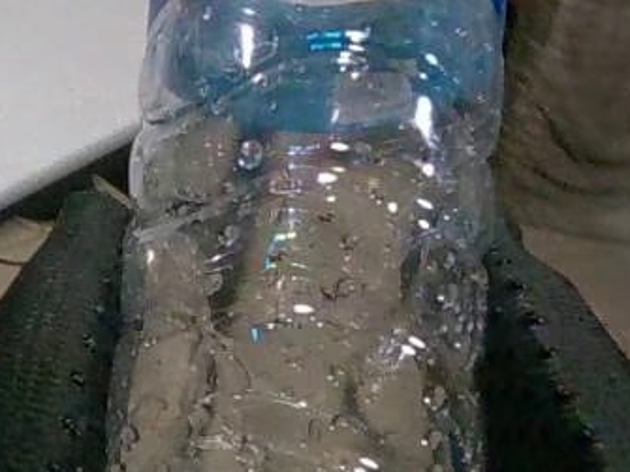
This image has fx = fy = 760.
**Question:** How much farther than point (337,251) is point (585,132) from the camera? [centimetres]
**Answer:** 73.3

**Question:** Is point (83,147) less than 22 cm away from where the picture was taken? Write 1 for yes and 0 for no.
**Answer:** 0

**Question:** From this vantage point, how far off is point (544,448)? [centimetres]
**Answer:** 6.7

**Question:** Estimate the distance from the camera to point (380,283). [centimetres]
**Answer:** 7.2

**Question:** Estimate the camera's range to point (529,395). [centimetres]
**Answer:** 7.0

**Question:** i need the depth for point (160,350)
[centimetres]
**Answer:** 7.0

